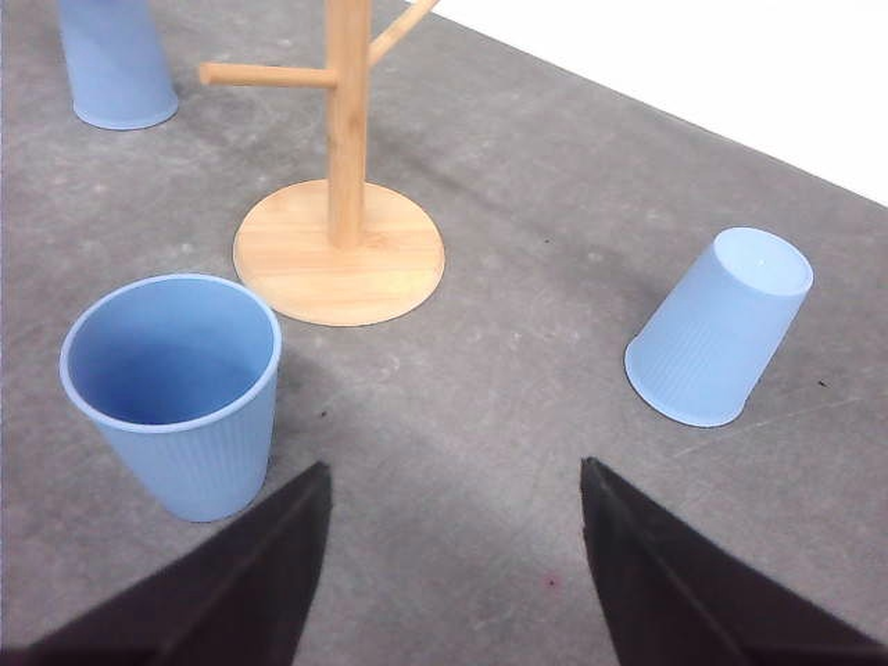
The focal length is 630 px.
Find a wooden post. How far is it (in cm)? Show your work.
Pixel: (343, 179)
Endpoints: (328, 124), (366, 124)
Span in pixels = 366 - 328 = 38 px
Real span ≈ 2.3 cm
Depth = focal length · real span / span in pixels = 630 · 2.3 / 38 = 38.1 cm
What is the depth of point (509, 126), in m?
0.615
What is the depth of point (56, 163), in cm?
48.3
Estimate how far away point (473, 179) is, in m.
0.549
